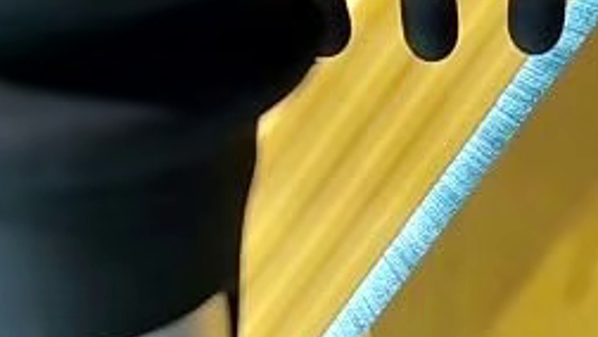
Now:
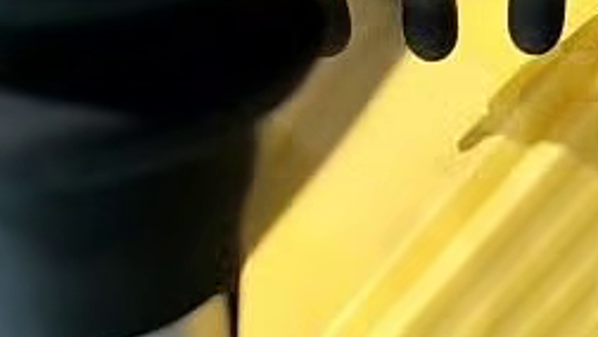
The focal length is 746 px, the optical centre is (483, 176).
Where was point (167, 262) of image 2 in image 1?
on the gripper
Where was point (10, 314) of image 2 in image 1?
on the gripper
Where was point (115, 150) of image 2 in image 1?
on the gripper
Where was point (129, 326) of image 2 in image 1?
on the gripper
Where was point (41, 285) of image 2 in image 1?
on the gripper
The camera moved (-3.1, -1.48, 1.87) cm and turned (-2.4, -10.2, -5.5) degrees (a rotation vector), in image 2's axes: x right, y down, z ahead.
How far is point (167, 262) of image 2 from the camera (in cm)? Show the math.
Match in image 1: it moves with the camera, so can't triangulate
Depth: about 6.4 cm
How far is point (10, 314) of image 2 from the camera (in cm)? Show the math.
Match in image 1: it moves with the camera, so can't triangulate
Depth: about 6.2 cm
